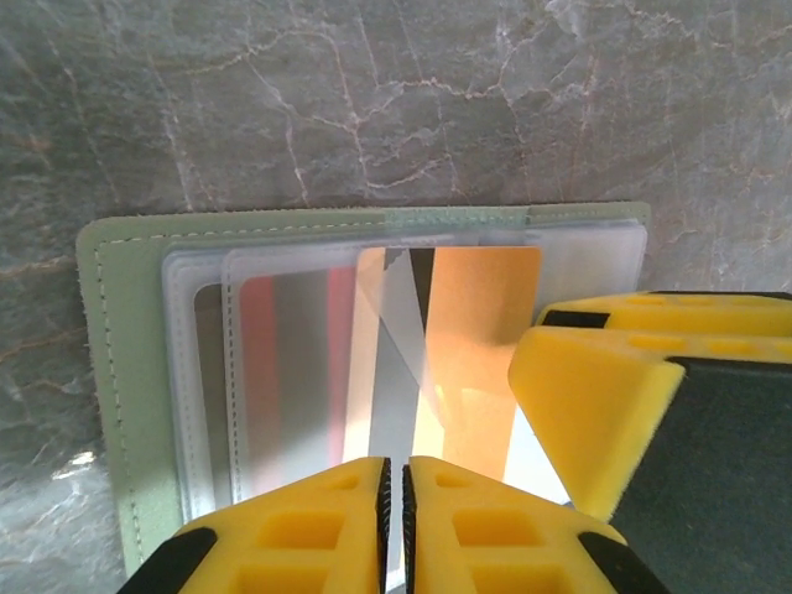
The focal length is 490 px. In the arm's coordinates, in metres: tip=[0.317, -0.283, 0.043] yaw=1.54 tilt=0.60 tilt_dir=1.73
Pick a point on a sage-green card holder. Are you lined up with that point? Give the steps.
Sage-green card holder: at (124, 408)
Going straight down, the gripper lands at: (340, 421)
Error right in the picture: about -0.041 m
Error up in the picture: about 0.015 m
Picture right, in the arm's axes = (cos(yaw), sin(yaw)) = (cos(1.54), sin(1.54)) = (0.031, 1.000)
Picture up, in the arm's axes = (-sin(yaw), cos(yaw)) = (-1.000, 0.031)
Move = error right * picture right + error up * picture up = -0.041 * (0.031, 1.000) + 0.015 * (-1.000, 0.031) = (-0.016, -0.041) m
Goal = tip + move = (0.317, -0.283) + (-0.016, -0.041) = (0.301, -0.324) m
Distance to move = sqrt((-0.016)^2 + (-0.041)^2) = 0.044 m
Lined up (within 0.02 m)? 0.044 >= 0.02, so no
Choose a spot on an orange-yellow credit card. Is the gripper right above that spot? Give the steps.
Orange-yellow credit card: at (475, 334)
Going straight down, the gripper lands at: (340, 421)
Error right in the picture: about 0.040 m
Error up in the picture: about 0.012 m
Picture right, in the arm's axes = (cos(yaw), sin(yaw)) = (cos(1.54), sin(1.54)) = (0.031, 1.000)
Picture up, in the arm's axes = (-sin(yaw), cos(yaw)) = (-1.000, 0.031)
Move = error right * picture right + error up * picture up = 0.040 * (0.031, 1.000) + 0.012 * (-1.000, 0.031) = (-0.011, 0.040) m
Goal = tip + move = (0.317, -0.283) + (-0.011, 0.040) = (0.306, -0.243) m
Distance to move = sqrt((-0.011)^2 + 0.040^2) = 0.041 m
Lined up (within 0.02 m)? 0.041 >= 0.02, so no
